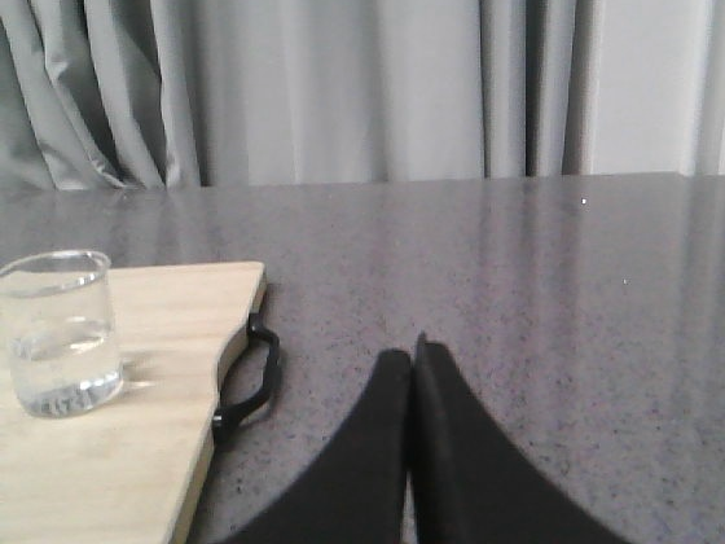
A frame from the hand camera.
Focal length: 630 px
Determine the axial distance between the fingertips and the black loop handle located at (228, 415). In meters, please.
Looks like 0.142 meters.
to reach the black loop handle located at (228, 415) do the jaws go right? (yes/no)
No.
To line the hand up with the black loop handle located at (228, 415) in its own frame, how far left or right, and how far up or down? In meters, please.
Shift 0.085 meters left and 0.113 meters down.
